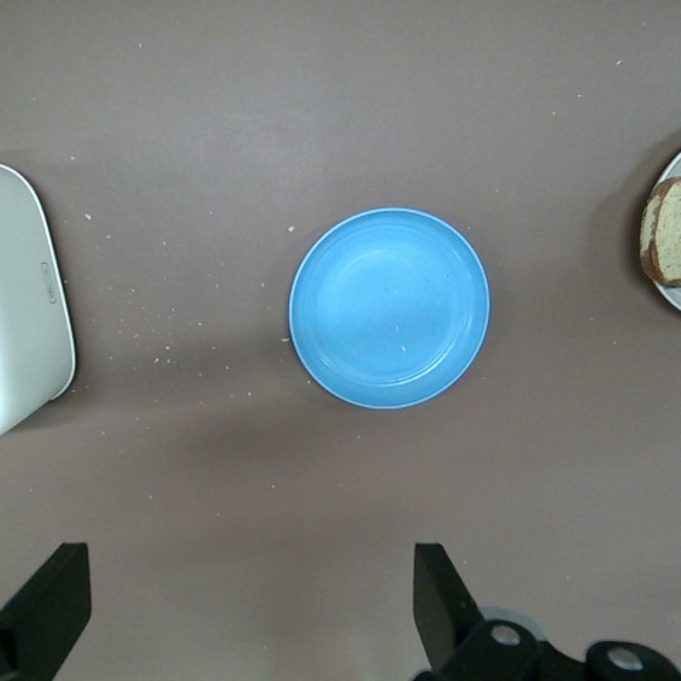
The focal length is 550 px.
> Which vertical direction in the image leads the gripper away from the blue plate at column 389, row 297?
down
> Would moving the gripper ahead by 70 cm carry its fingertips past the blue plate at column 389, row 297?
yes
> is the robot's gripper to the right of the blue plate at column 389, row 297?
no
